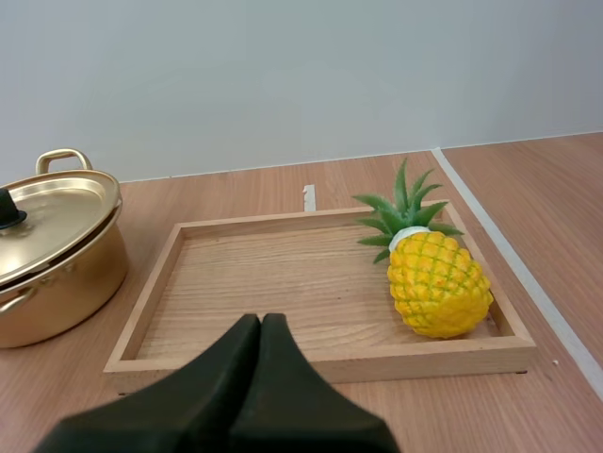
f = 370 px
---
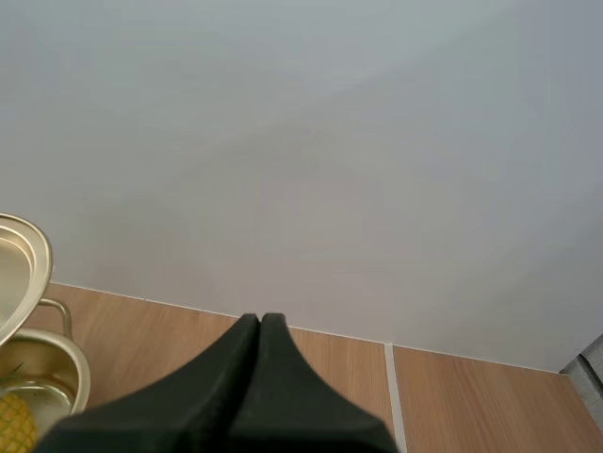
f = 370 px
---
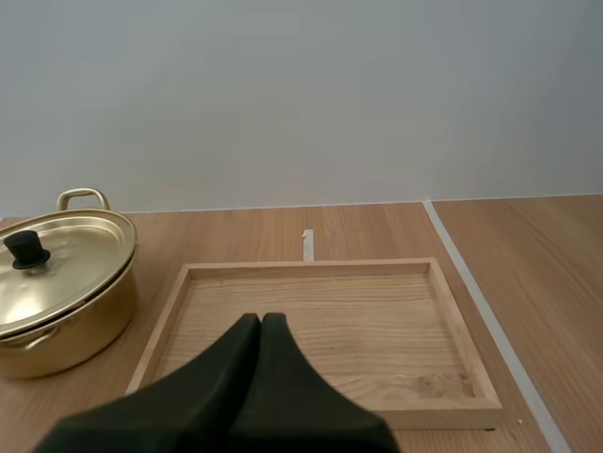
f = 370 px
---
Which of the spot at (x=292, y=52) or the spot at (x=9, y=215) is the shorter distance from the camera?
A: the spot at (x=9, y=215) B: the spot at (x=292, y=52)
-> B: the spot at (x=292, y=52)
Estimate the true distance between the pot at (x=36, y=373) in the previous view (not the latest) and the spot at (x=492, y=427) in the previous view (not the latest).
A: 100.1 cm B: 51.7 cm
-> B: 51.7 cm
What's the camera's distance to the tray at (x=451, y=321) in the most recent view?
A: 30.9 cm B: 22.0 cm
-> A: 30.9 cm
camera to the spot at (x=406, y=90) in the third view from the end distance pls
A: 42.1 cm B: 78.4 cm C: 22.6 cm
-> A: 42.1 cm
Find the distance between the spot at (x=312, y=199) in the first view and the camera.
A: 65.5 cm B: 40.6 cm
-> B: 40.6 cm
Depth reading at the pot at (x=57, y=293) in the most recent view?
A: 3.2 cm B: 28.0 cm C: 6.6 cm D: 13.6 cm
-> B: 28.0 cm
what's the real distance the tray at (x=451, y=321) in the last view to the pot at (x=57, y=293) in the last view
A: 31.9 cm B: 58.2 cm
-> A: 31.9 cm
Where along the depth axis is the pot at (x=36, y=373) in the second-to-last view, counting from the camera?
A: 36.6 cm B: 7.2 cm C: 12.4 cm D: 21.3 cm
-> A: 36.6 cm
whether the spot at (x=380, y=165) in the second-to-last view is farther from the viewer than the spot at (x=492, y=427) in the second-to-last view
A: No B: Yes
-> A: No
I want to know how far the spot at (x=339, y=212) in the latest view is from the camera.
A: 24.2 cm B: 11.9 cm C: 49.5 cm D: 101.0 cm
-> C: 49.5 cm
